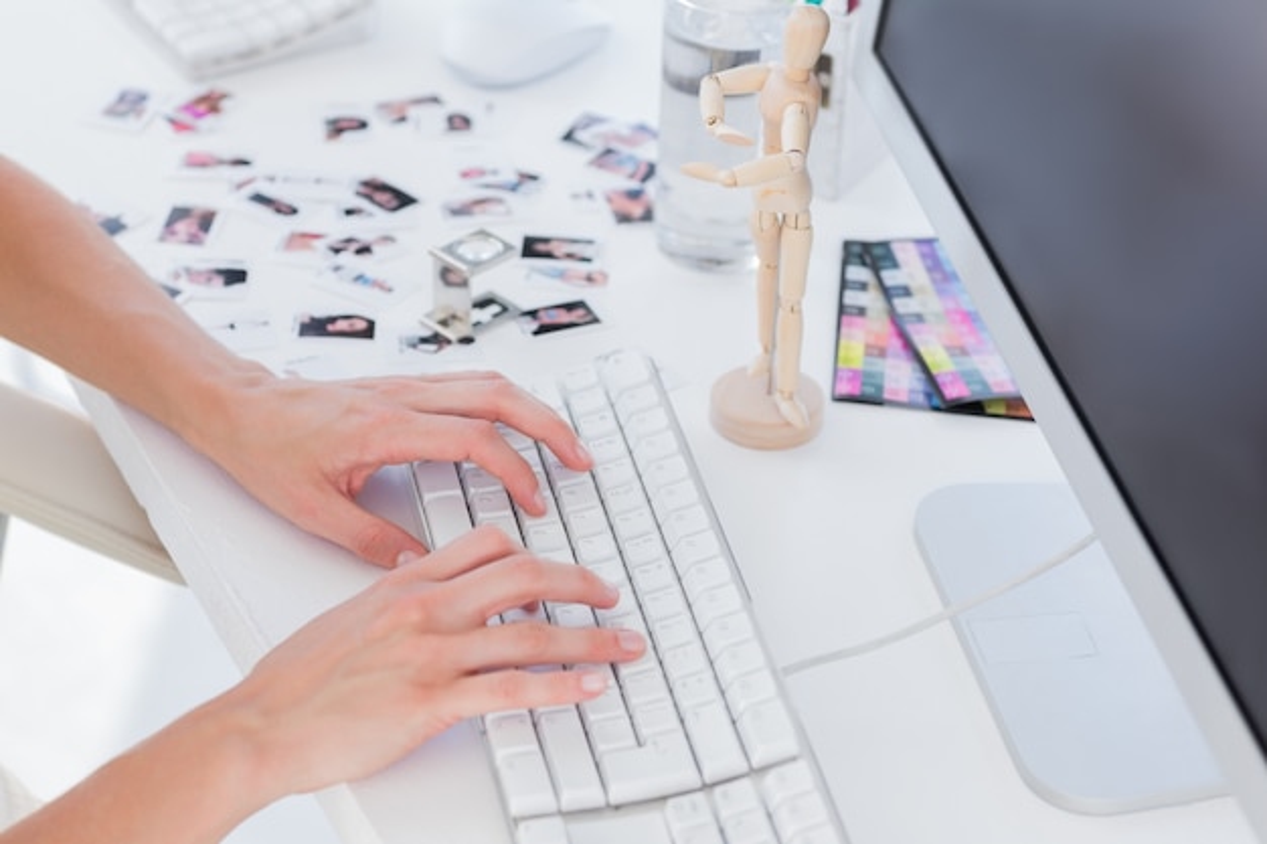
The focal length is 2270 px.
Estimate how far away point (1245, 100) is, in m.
0.859
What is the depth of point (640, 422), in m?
1.066
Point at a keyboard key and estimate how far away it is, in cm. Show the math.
Pixel: (569, 760)
Edges: (551, 709), (585, 808)
Size in the image = sqrt((585 - 551)^2 + (808 - 709)^2) = 105 px
Real size ≈ 4.2 cm
Depth = focal length * real size / size in the image = 2270 * 4.2 / 105 = 90.8 cm
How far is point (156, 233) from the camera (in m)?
1.269
